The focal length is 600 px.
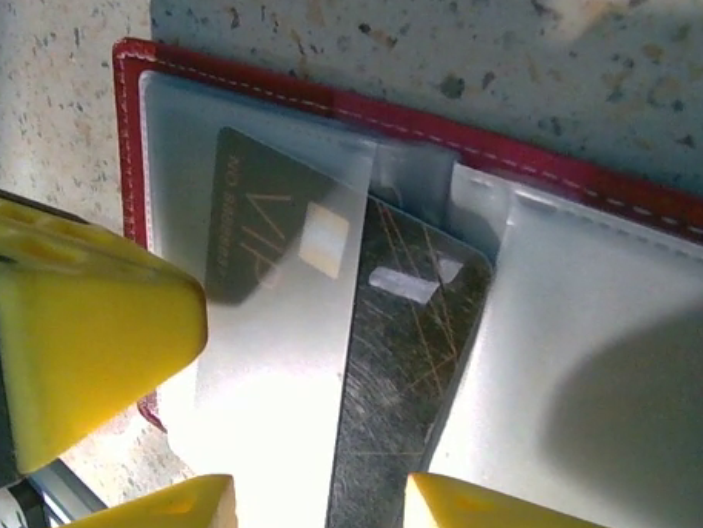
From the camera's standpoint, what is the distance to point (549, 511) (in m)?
0.076

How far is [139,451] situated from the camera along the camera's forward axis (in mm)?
202

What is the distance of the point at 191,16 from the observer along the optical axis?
0.116 m

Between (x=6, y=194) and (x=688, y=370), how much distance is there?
13.1 centimetres

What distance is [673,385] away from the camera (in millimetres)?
75

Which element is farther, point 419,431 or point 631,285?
point 419,431

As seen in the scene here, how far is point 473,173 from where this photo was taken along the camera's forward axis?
85 millimetres

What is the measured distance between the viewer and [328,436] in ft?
0.377

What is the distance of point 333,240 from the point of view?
3.92 inches

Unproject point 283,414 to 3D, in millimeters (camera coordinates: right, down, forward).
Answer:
(-14, 31, 122)

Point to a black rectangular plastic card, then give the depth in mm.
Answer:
(400, 368), 99 mm

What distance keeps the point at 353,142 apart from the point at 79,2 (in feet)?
0.296

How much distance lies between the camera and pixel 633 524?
0.276 ft

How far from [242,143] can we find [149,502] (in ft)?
0.201

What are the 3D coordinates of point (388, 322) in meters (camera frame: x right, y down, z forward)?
(0.006, 0.009, 0.097)

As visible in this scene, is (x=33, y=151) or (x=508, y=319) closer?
(x=508, y=319)

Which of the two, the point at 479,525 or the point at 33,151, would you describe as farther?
the point at 33,151
